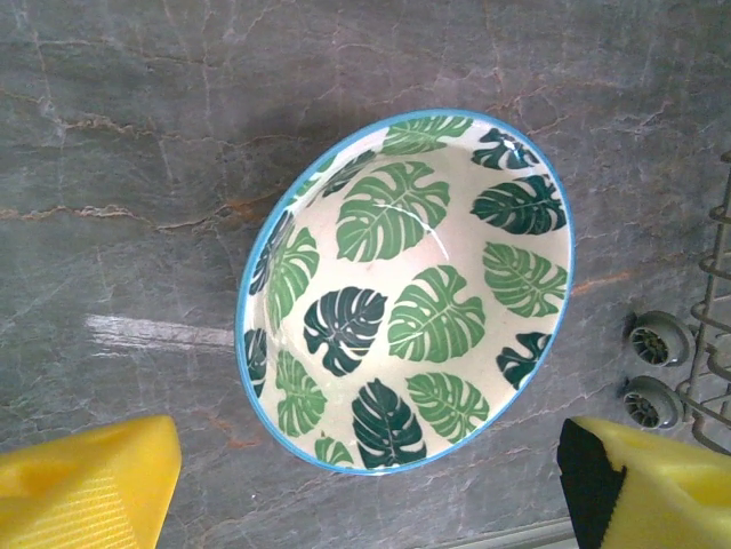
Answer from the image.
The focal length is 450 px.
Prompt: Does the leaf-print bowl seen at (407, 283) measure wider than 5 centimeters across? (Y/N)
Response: Y.

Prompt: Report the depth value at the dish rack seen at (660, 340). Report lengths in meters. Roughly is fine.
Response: Around 0.27 meters.

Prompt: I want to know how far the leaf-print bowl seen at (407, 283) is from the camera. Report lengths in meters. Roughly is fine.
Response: Around 0.19 meters.

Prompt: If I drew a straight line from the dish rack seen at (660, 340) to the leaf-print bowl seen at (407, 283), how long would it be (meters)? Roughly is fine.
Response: Around 0.18 meters.

